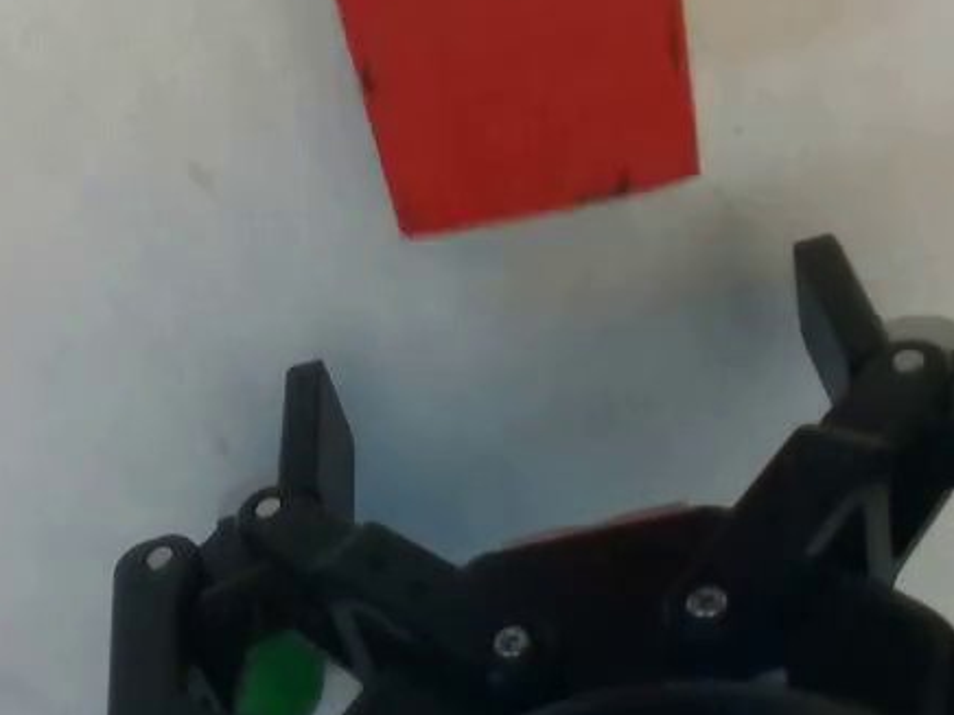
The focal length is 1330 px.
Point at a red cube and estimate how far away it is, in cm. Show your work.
Pixel: (519, 86)
Edges: (364, 102), (690, 66)
Size in the image = √((690 - 364)² + (102 - 66)²) = 328 px
Real size ≈ 4.9 cm
Distance = focal length × real size / size in the image = 1330 × 4.9 / 328 = 19.9 cm
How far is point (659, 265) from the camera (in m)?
0.27
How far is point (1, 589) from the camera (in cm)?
34.8
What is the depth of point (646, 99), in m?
0.20
